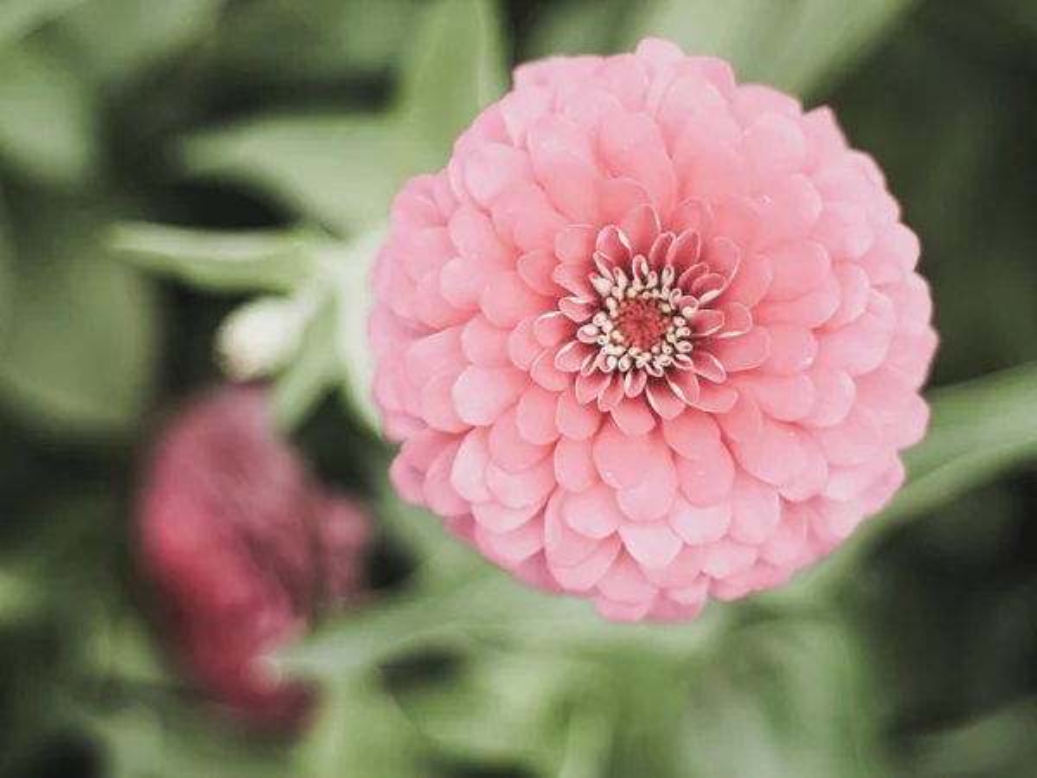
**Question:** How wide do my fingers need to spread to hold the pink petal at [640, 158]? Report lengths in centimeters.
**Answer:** ~0.7 centimeters

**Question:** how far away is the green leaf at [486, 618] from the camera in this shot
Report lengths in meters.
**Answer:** ~0.311 meters

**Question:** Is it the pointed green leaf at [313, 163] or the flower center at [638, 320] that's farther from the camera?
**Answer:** The pointed green leaf

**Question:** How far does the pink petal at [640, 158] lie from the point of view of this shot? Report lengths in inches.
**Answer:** ~9.6 inches

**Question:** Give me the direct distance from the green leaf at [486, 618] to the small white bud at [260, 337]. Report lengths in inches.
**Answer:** ~2.4 inches

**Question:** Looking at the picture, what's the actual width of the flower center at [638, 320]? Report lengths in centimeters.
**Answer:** ~1.4 centimeters

